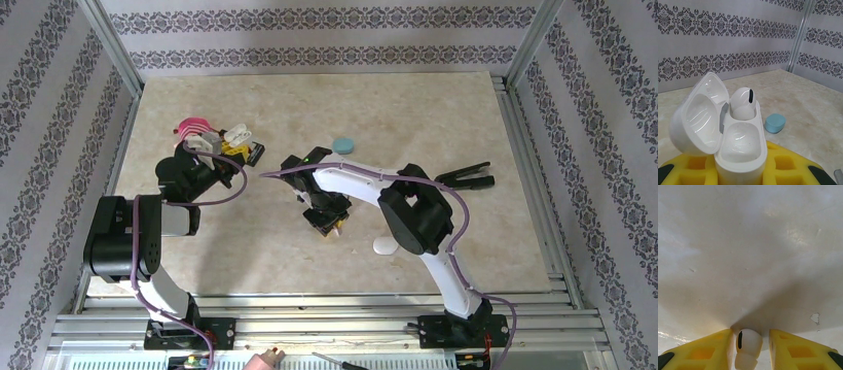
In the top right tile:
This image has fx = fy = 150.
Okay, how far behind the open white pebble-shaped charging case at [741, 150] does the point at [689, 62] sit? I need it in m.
0.402
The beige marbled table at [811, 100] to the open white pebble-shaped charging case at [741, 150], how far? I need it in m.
0.566
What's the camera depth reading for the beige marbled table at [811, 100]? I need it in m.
0.580
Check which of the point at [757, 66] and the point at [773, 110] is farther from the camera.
point at [757, 66]
